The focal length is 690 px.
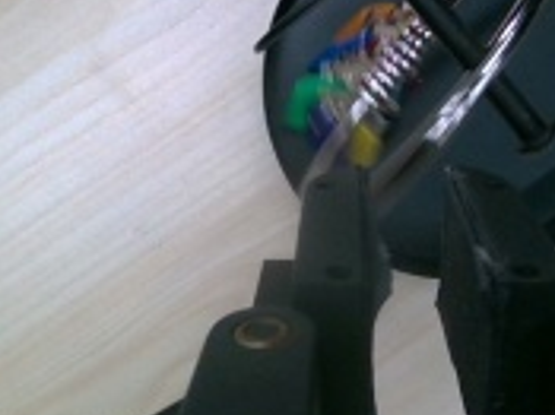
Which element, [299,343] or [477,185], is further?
[477,185]

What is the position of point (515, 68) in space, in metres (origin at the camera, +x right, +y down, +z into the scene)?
(0.101, -0.059, 0.281)

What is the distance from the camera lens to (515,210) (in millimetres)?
91

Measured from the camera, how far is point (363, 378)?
80mm

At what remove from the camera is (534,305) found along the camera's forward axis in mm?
75

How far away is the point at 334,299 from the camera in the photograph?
7.9 centimetres

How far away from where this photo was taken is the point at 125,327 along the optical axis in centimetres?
30.7

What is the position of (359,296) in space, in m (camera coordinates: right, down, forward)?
(0.010, 0.010, 0.078)

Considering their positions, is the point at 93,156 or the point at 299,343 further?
the point at 93,156

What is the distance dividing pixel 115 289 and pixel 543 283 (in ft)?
0.82

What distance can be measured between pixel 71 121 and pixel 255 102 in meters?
0.08

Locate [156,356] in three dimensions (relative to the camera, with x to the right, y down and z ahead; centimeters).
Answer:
(-5.2, 6.5, 30.9)

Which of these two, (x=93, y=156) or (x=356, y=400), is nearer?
(x=356, y=400)

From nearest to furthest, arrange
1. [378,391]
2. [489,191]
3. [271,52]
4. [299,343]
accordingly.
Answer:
[299,343]
[489,191]
[271,52]
[378,391]

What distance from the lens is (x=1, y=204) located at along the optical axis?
0.983 feet

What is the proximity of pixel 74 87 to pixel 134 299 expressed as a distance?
93 mm

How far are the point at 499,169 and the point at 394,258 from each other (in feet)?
0.19

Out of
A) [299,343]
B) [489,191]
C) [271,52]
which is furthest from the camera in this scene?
[271,52]

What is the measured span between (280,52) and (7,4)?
0.11 metres

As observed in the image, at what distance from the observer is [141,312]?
1.003ft

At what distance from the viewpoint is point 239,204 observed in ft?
0.97

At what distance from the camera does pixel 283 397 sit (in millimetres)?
64

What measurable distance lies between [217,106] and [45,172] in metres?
0.08
